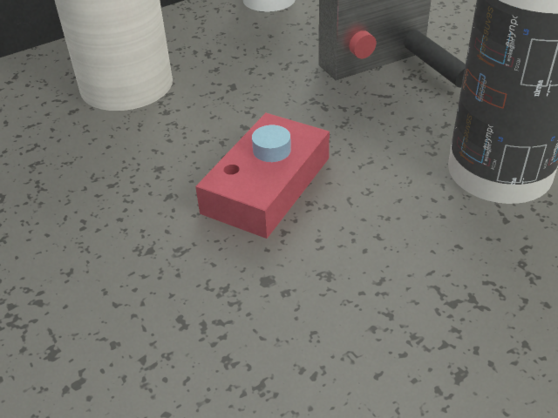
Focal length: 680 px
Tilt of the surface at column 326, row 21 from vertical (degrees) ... 0 deg
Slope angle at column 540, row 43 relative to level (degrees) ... 90 deg
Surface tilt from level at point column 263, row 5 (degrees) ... 90 deg
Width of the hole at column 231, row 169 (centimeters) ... 0.9 cm
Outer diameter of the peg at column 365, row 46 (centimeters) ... 1.8 cm
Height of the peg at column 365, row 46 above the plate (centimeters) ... 0.7 cm
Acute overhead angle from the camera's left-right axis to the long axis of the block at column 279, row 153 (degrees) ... 61 deg
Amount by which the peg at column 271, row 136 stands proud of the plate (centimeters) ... 1.0 cm
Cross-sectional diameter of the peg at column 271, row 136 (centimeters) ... 2.3 cm
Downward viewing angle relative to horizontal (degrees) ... 43 deg
